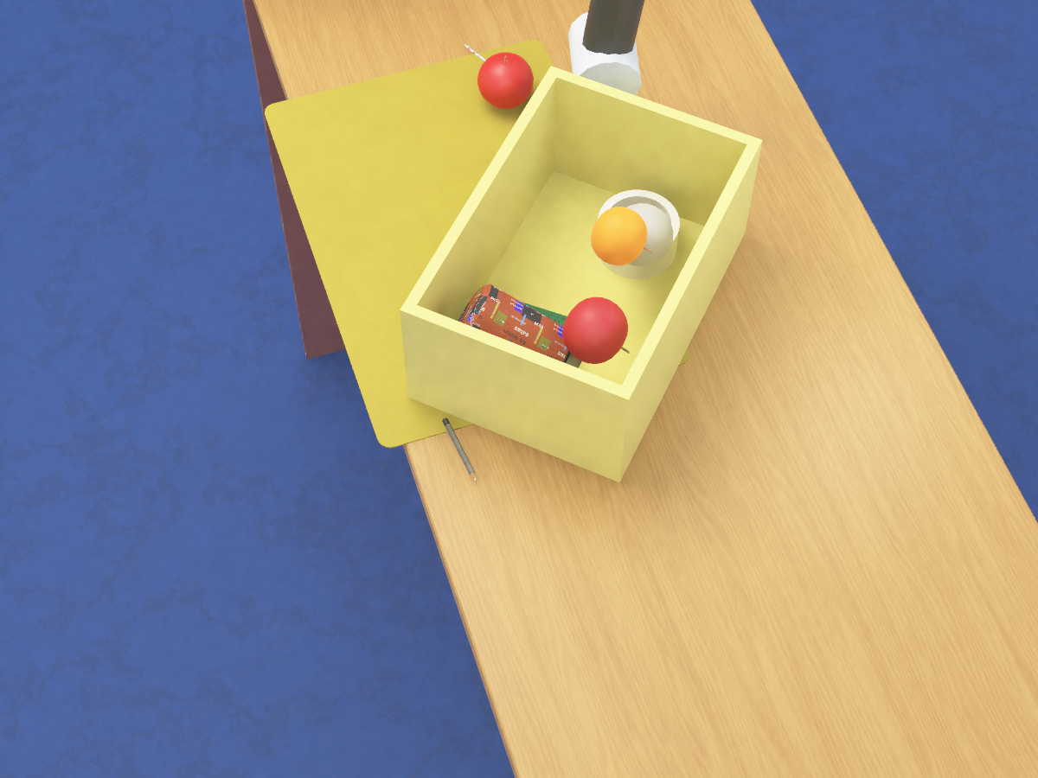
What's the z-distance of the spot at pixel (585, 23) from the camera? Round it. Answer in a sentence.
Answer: As far as I can tell, the spot at pixel (585, 23) is 7 feet from the camera.
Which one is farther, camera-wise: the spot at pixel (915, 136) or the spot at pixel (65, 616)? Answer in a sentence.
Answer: Between the spot at pixel (915, 136) and the spot at pixel (65, 616), the greater distance from the camera belongs to the spot at pixel (915, 136).
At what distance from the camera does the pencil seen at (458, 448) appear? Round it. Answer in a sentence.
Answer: The photo places the pencil seen at (458, 448) at a depth of 6 feet.
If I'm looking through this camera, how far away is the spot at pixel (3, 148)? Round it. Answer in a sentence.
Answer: The camera is separated from the spot at pixel (3, 148) by 11 feet.
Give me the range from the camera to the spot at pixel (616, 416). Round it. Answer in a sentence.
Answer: The camera's distance to the spot at pixel (616, 416) comes out to 6 feet.
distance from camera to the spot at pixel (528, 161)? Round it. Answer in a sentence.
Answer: From where the picture was taken, the spot at pixel (528, 161) is about 7 feet away.
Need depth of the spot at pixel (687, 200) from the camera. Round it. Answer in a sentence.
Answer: Looking through the camera, the spot at pixel (687, 200) is about 7 feet away.
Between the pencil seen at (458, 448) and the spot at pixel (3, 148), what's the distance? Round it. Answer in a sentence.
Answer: The spot at pixel (3, 148) lies at a distance from the pencil seen at (458, 448) of about 6 feet.
